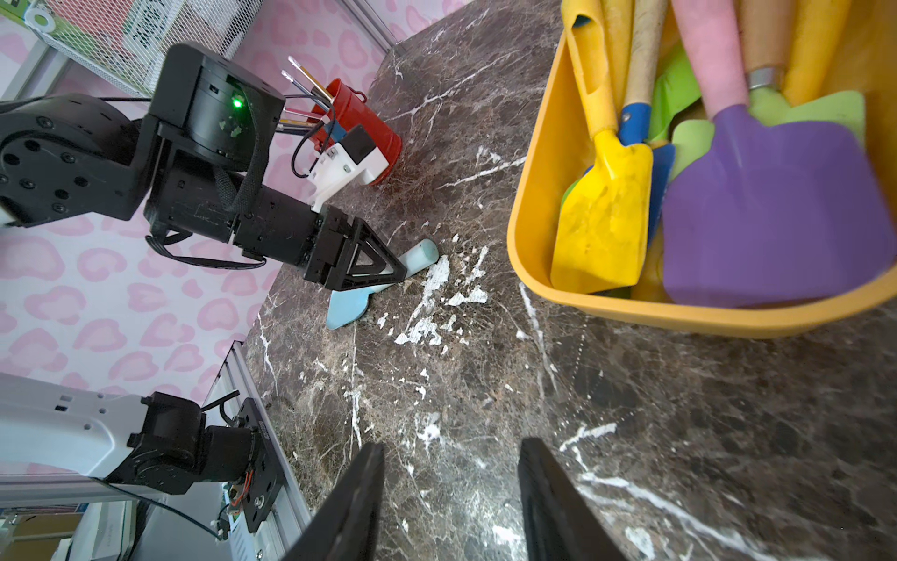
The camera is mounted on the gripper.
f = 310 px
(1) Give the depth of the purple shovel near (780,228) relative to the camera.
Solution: roughly 13.8 cm
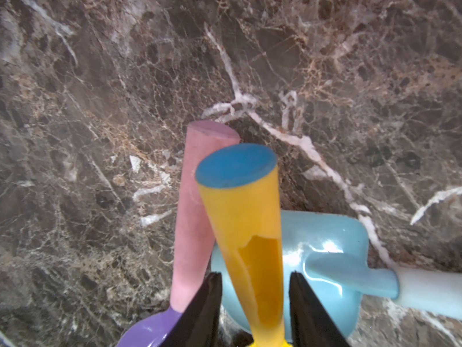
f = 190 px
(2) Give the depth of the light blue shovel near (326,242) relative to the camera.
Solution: roughly 10.2 cm
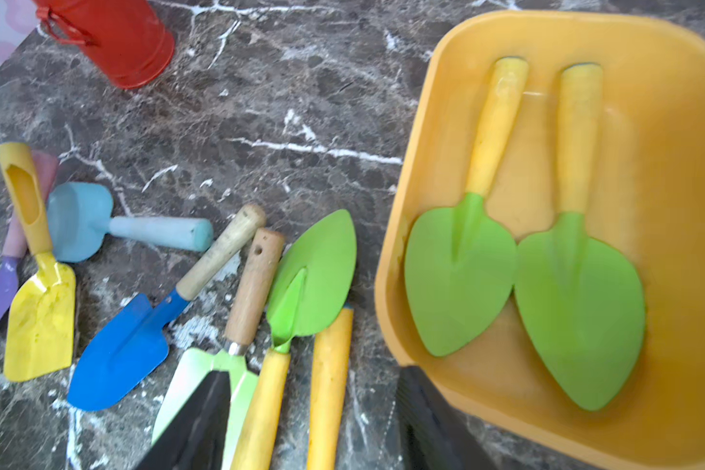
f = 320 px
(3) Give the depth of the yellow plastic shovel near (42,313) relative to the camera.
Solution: roughly 30.1 cm
